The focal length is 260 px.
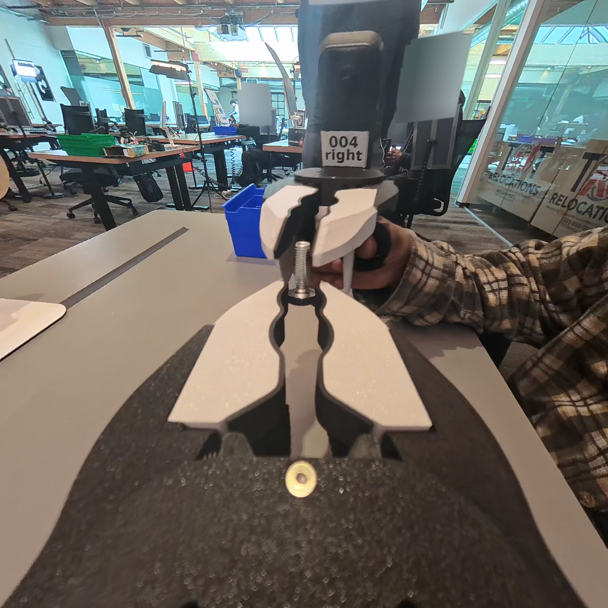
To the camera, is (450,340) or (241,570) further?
(450,340)

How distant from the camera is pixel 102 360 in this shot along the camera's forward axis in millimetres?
292

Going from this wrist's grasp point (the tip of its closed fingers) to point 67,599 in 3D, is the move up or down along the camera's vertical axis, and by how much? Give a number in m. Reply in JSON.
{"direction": "down", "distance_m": 0.052}

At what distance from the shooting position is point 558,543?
0.175 m

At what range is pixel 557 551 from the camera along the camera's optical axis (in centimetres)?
17.2

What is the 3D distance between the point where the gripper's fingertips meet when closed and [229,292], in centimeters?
29.9

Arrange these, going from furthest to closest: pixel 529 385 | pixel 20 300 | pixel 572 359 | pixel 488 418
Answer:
pixel 20 300, pixel 529 385, pixel 572 359, pixel 488 418

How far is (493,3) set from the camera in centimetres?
341.7

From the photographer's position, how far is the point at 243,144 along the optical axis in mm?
3960

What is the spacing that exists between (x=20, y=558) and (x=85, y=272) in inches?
16.63

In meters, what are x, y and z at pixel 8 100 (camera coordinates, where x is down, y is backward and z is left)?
(-2.357, -2.954, 3.428)

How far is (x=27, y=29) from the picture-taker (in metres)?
4.890

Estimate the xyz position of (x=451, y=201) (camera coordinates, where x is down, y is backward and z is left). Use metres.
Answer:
(-1.611, -4.023, -2.330)

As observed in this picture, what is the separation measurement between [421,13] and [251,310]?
307.87 inches

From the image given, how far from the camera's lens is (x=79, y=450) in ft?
0.699

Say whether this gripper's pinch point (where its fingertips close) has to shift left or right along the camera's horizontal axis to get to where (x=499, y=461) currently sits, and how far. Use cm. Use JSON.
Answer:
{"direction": "right", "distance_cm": 4.4}

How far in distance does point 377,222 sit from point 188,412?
0.186 m

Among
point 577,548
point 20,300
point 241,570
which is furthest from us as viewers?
point 20,300

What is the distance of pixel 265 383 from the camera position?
0.073 m

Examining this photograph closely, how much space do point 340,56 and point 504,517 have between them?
23.7cm

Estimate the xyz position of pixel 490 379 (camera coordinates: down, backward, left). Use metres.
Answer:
(0.085, -0.288, -0.211)

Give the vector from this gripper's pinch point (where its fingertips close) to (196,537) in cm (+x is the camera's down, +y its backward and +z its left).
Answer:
(4.8, 10.2, 1.7)

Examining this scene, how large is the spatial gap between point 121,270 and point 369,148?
46.6 centimetres

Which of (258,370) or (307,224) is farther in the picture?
(307,224)

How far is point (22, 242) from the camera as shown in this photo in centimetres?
231.7

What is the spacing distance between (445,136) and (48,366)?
1.901 meters

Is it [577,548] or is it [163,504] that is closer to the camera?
[163,504]
